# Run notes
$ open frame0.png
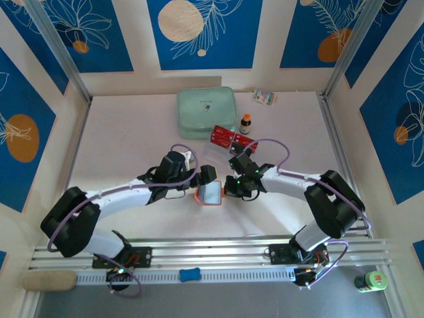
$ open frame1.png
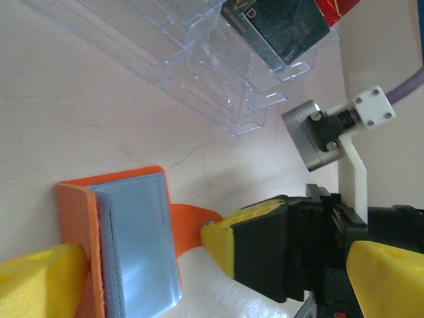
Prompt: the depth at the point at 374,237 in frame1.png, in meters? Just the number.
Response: 0.152

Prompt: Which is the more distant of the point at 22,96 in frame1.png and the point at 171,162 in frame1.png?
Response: point at 171,162 in frame1.png

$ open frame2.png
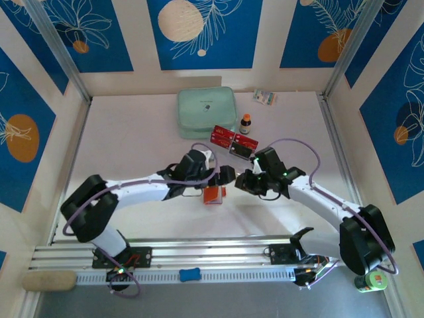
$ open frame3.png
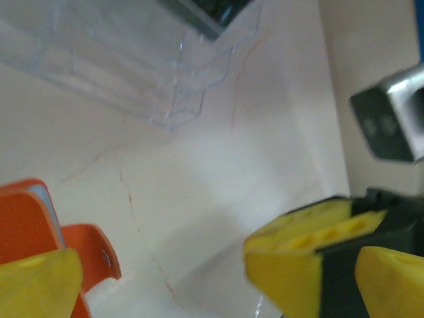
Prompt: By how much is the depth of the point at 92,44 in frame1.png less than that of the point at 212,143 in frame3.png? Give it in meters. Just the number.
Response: 0.085

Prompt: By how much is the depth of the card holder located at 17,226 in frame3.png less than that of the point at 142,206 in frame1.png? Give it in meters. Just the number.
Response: 0.049

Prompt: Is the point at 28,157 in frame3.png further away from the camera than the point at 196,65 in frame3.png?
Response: no

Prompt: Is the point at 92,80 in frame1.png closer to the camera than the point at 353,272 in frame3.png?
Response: no

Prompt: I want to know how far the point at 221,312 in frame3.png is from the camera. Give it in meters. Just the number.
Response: 0.240

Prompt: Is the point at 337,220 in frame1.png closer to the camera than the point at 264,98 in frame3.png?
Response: yes

